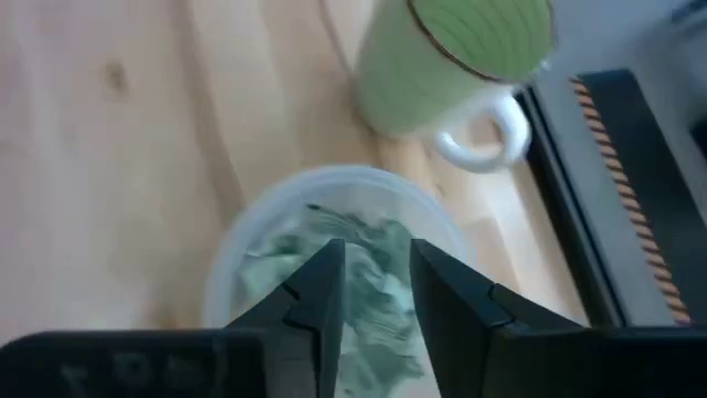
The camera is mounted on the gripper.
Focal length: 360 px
**Question:** distance from fingertips to the cup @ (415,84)?
**Answer:** approximately 3.9 inches

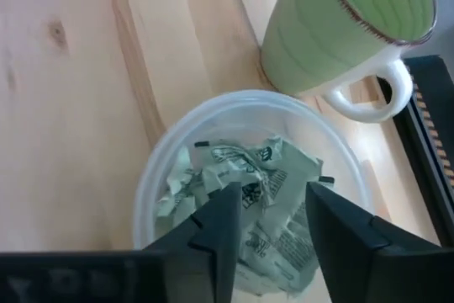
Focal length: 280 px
**Question:** distance from fingertips to the green mug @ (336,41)?
**Answer:** approximately 3.8 inches

